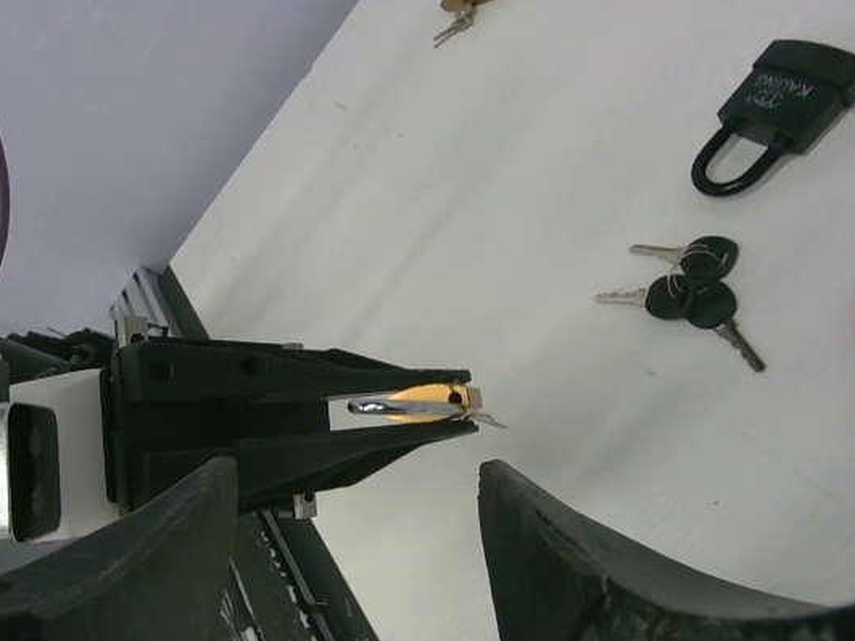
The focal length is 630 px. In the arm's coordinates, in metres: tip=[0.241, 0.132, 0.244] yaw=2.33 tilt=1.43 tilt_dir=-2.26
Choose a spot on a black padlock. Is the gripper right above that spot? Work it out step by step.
Black padlock: at (804, 82)
Where the gripper would land: (671, 610)
Error right in the image ≈ 0.136 m
Error up in the image ≈ 0.249 m
Image right, in the arm's axes = (cos(yaw), sin(yaw)) = (cos(2.33), sin(2.33)) = (-0.688, 0.725)
Image up, in the arm's axes = (-sin(yaw), cos(yaw)) = (-0.725, -0.688)
Move = error right × image right + error up × image up = 0.136 × (-0.688, 0.725) + 0.249 × (-0.725, -0.688) = (-0.274, -0.073) m
Target = tip + move = (0.241, 0.132) + (-0.274, -0.073) = (-0.033, 0.059) m
Length of the move = √((-0.274)² + (-0.073)²) = 0.284 m
Lined up (within 0.02 m)? 0.284 ≥ 0.02, so no
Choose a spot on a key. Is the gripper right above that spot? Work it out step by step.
Key: at (715, 305)
Where the gripper would land: (671, 610)
Error right in the image ≈ 0.061 m
Error up in the image ≈ 0.152 m
Image right, in the arm's axes = (cos(yaw), sin(yaw)) = (cos(2.33), sin(2.33)) = (-0.688, 0.725)
Image up, in the arm's axes = (-sin(yaw), cos(yaw)) = (-0.725, -0.688)
Move = error right × image right + error up × image up = 0.061 × (-0.688, 0.725) + 0.152 × (-0.725, -0.688) = (-0.152, -0.060) m
Target = tip + move = (0.241, 0.132) + (-0.152, -0.060) = (0.089, 0.072) m
Length of the move = √((-0.152)² + (-0.060)²) = 0.163 m
Lined up (within 0.02 m)? 0.163 ≥ 0.02, so no
